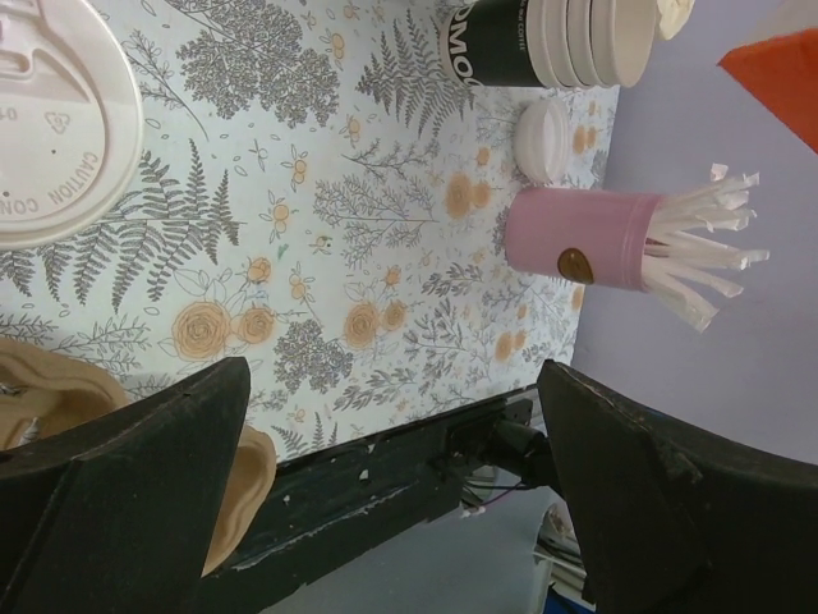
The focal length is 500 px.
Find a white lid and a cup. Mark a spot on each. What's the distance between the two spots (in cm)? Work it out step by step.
White lid: pixel (541, 133), depth ≈ 54.1 cm
Cup: pixel (578, 236), depth ≈ 52.7 cm
Difference in the image plane ≈ 11.8 cm
Depth difference = 54.1 - 52.7 = 1.4 cm
Total distance = √(difference in the image plane² + depth difference²) = √(11.8² + 1.4²) = 11.9 cm
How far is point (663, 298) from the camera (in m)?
0.510
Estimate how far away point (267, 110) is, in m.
0.332
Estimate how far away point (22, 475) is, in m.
0.062
